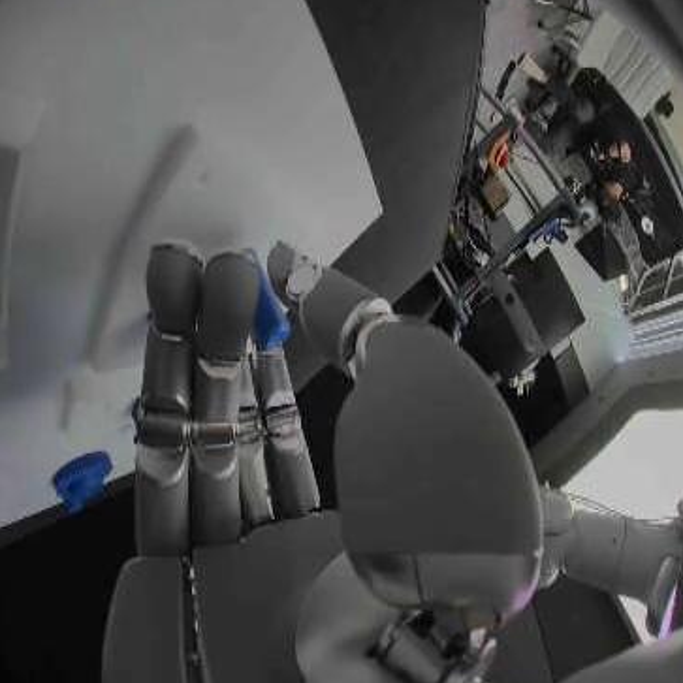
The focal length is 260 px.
In the comparison between the point at (488, 181) and the point at (322, 138), the closer to the camera is the point at (322, 138).
The distance between the lens and the point at (365, 117) is one hundred fourteen millimetres.
The range from the camera to the point at (251, 234) is one hundred twenty-one millimetres.
The estimated depth of the point at (196, 147) from the camera is seventy millimetres.
Measured in 3D, the distance from the point at (365, 117) to the point at (251, 234) is seventy-eight millimetres.
The vector from the point at (488, 181) to the point at (539, 424) has a length of two thousand six hundred twenty millimetres.
Between the point at (531, 275) and the point at (539, 424), the one closer to the camera is the point at (531, 275).
Going straight from the point at (196, 147) to the point at (531, 275) covers one thousand one hundred ninety-eight millimetres.
